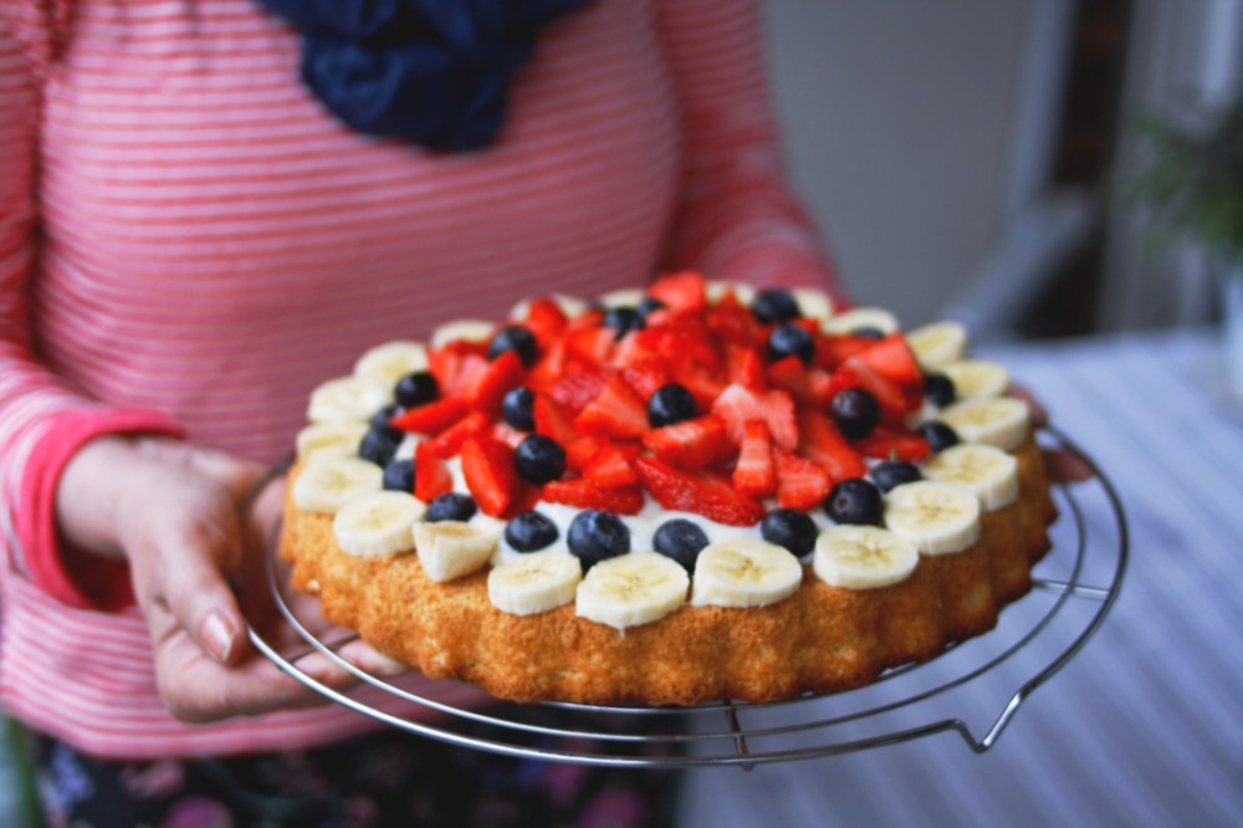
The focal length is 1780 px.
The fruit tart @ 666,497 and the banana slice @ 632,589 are 42 mm apart.
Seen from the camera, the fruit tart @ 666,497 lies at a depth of 578 mm.
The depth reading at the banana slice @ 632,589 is 548 mm.
